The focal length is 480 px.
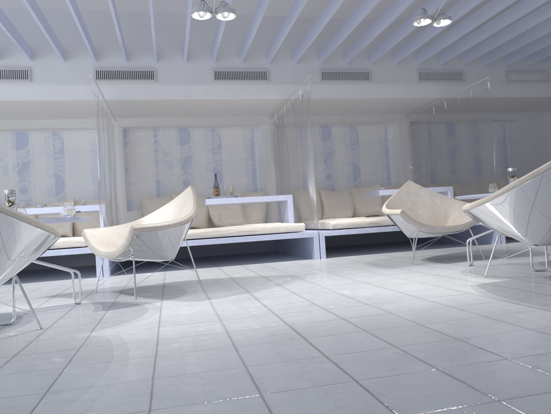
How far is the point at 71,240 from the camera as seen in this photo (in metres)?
4.57

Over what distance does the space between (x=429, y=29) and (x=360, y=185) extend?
270cm

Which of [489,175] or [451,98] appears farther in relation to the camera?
[451,98]

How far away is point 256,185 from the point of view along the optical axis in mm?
7241

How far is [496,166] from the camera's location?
8154mm

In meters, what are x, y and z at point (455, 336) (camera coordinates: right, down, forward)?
(0.63, 0.45, 1.67)

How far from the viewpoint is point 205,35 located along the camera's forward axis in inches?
235

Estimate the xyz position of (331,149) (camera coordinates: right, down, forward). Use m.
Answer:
(0.89, -0.90, 7.52)

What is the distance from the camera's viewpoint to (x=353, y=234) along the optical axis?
7.33 metres

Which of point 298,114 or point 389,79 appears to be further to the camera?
point 389,79

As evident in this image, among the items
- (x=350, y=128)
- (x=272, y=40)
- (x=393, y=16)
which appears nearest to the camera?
(x=393, y=16)

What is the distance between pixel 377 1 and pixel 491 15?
1410mm

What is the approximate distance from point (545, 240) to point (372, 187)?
15.5 ft

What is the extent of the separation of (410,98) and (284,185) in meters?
2.12

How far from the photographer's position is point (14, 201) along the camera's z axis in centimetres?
278

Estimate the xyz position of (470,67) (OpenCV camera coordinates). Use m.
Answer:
(2.75, -1.97, 6.75)

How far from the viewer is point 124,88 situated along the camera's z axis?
572cm

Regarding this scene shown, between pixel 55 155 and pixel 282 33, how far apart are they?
364cm

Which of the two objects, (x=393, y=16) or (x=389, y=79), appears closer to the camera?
(x=393, y=16)

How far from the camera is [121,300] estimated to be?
303cm

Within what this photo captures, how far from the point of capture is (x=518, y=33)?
562cm

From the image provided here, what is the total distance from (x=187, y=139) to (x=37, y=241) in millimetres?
5207

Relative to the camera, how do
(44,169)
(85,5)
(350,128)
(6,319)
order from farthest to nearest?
(350,128)
(44,169)
(85,5)
(6,319)
